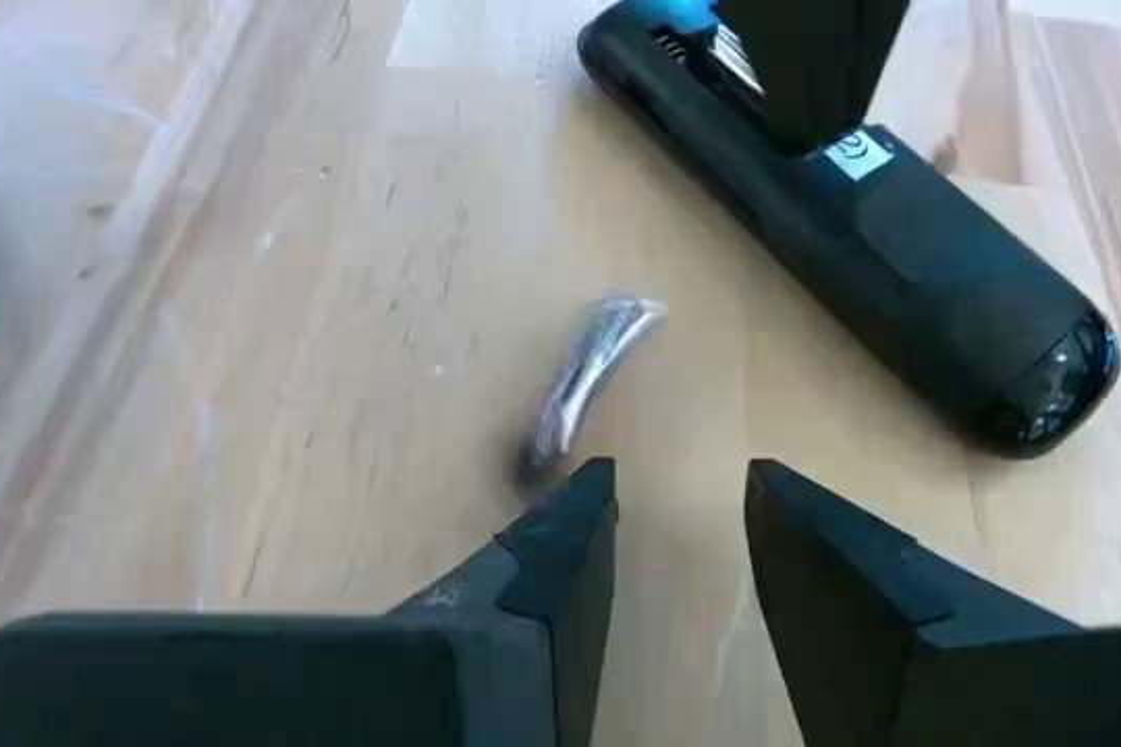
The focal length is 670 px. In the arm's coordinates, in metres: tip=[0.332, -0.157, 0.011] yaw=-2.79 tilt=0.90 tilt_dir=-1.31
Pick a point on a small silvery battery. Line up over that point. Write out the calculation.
Small silvery battery: at (586, 378)
Spot straight below the gripper: (659, 515)
Error right in the image ≈ -0.014 m
Error up in the image ≈ 0.023 m
Image right, in the arm's axes = (cos(yaw), sin(yaw)) = (cos(-2.79), sin(-2.79)) = (-0.939, -0.344)
Image up, in the arm's axes = (-sin(yaw), cos(yaw)) = (0.344, -0.939)
Move = error right × image right + error up × image up = -0.014 × (-0.939, -0.344) + 0.023 × (0.344, -0.939) = (0.021, -0.017) m
Target = tip + move = (0.332, -0.157) + (0.021, -0.017) = (0.353, -0.174) m
Distance to move = √(0.021² + (-0.017)²) = 0.027 m
Already lined up (within 0.02 m)? 0.027 ≥ 0.02, so no
